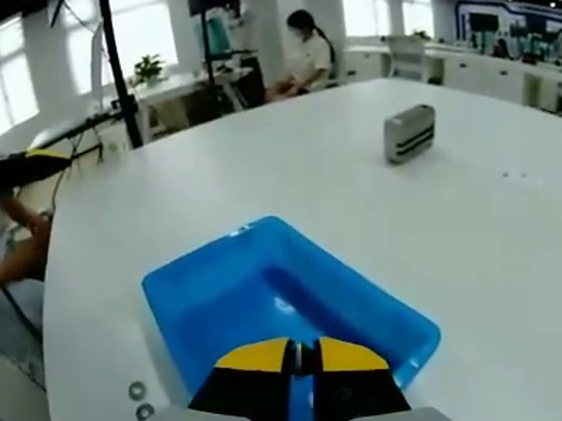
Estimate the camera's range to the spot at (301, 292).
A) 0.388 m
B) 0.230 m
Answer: B
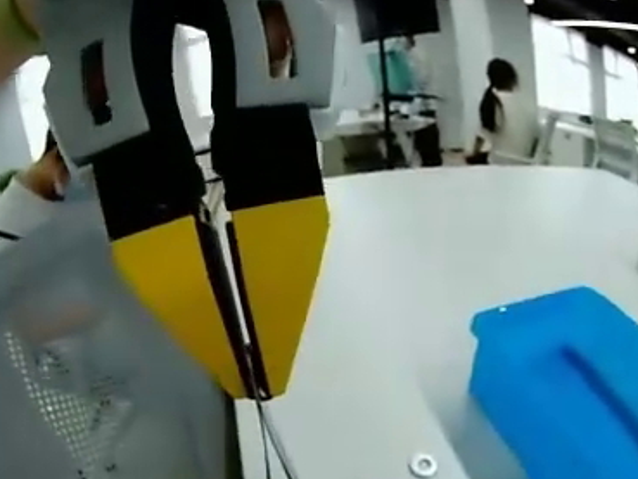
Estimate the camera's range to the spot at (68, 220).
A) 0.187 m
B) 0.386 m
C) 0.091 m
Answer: A
